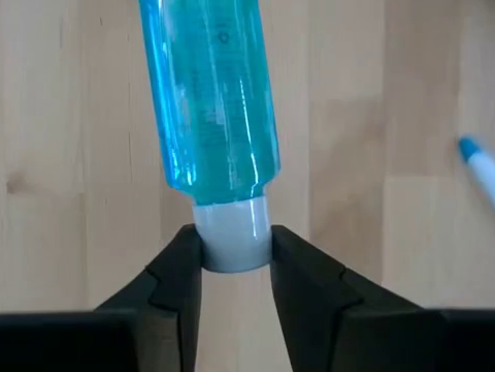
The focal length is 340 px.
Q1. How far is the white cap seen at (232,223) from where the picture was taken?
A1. The camera is 9.0 centimeters from the white cap seen at (232,223).

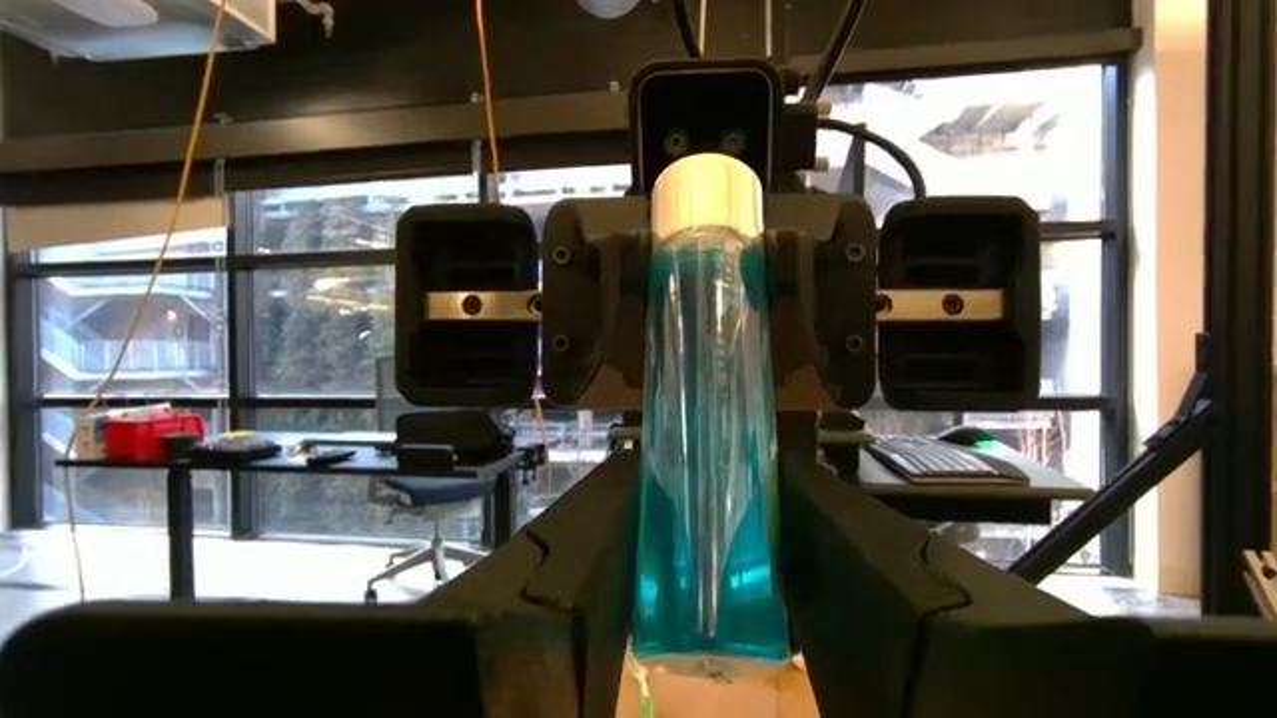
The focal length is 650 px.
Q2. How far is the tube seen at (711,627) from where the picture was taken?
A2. The camera is 8.0 centimeters from the tube seen at (711,627).

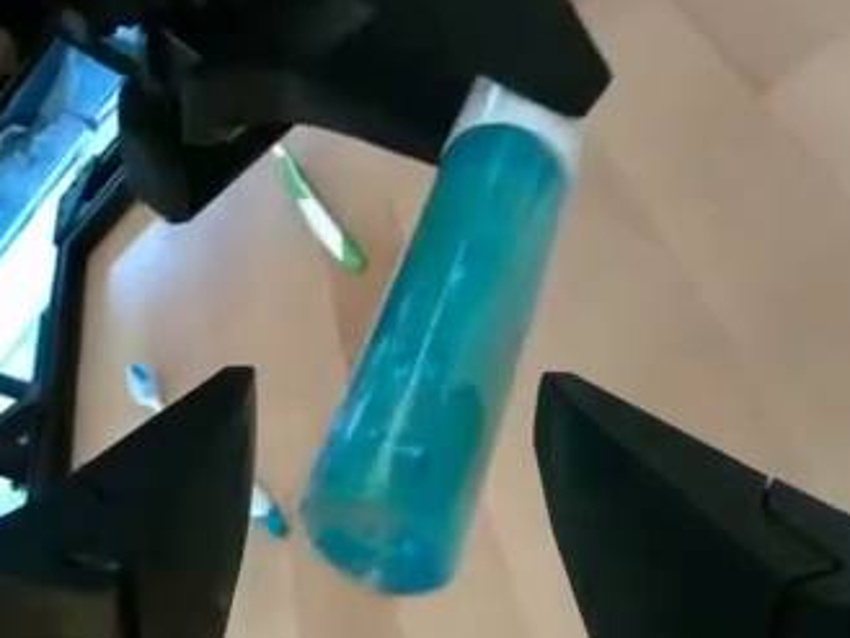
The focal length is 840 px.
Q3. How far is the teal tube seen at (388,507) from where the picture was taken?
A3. The camera is 10.0 centimeters from the teal tube seen at (388,507).

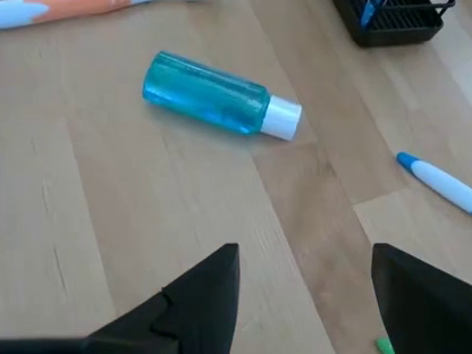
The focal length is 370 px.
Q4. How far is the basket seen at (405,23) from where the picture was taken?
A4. The camera is 28.2 centimeters from the basket seen at (405,23).

